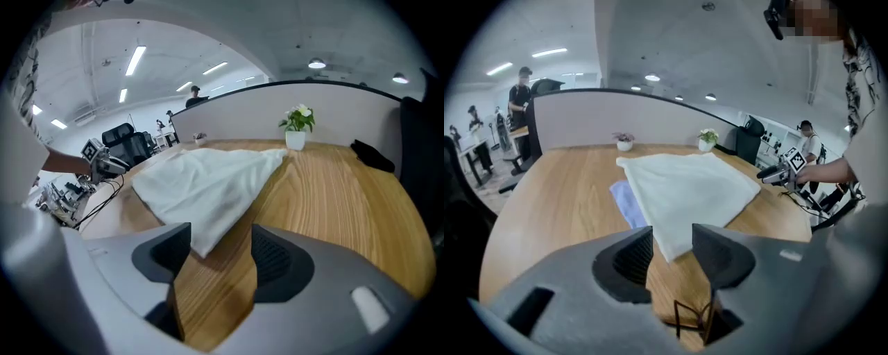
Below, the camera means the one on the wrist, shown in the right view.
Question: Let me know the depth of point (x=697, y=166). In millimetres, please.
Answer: 371

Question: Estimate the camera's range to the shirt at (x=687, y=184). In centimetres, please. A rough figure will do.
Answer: 27

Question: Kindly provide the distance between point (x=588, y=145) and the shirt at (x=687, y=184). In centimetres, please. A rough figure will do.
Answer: 43

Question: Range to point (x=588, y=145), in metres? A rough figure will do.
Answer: 0.38

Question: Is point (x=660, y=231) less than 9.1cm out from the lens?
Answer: nope

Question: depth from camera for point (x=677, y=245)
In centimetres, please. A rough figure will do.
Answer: 14

